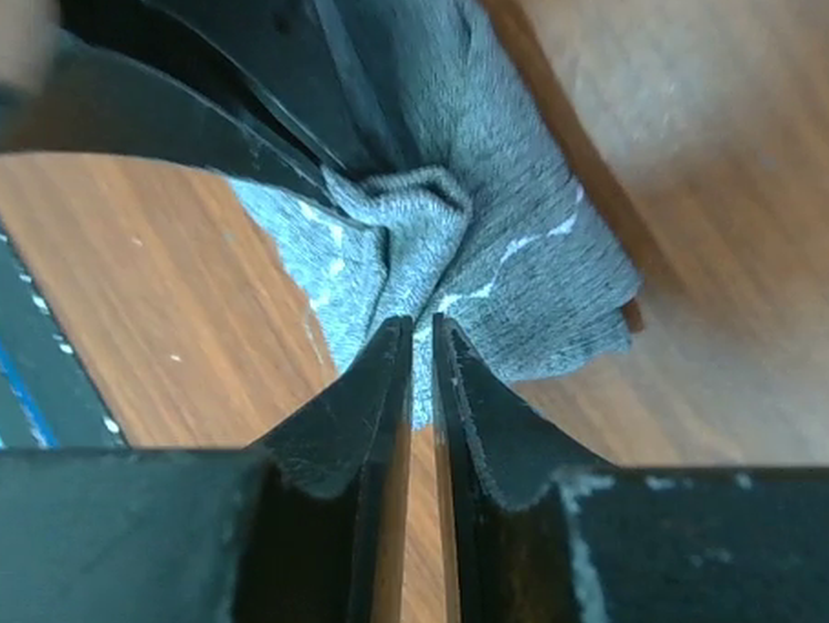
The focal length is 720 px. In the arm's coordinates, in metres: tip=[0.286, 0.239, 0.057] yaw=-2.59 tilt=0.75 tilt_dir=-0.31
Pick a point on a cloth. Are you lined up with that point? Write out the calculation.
Cloth: pixel (486, 234)
Where the gripper would land if lowered straight down: (464, 299)
Offset right in the image ~ 0.004 m
Offset up in the image ~ 0.015 m
Image right, in the arm's axes = (cos(yaw), sin(yaw)) = (cos(-2.59), sin(-2.59)) = (-0.852, -0.524)
Image up, in the arm's axes = (-sin(yaw), cos(yaw)) = (0.524, -0.852)
Move = offset right * image right + offset up * image up = 0.004 * (-0.852, -0.524) + 0.015 * (0.524, -0.852) = (0.004, -0.015) m
New position = tip + move = (0.286, 0.239) + (0.004, -0.015) = (0.290, 0.224) m
Distance to move = sqrt(0.004**2 + (-0.015)**2) = 0.016 m
Lined up (within 0.02 m)? 0.016 < 0.02, so yes
